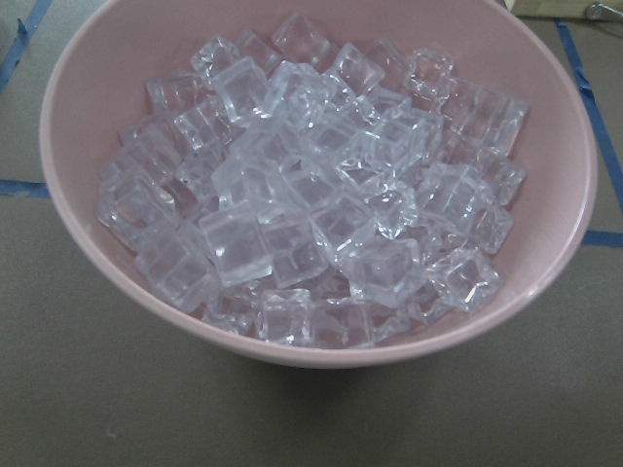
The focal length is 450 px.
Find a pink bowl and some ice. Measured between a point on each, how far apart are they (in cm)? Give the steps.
Pink bowl: at (134, 41), depth ≈ 20.8 cm
Ice: at (353, 67), depth ≈ 23.6 cm
Gap in the image plane ≈ 10.3 cm
Depth gap = 23.6 − 20.8 = 2.8 cm
Distance = √(gap in the image plane² + depth gap²) = √(10.3² + 2.8²) = 10.7 cm
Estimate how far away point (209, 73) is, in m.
0.225
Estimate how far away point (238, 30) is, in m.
0.239
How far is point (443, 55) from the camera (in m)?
0.233
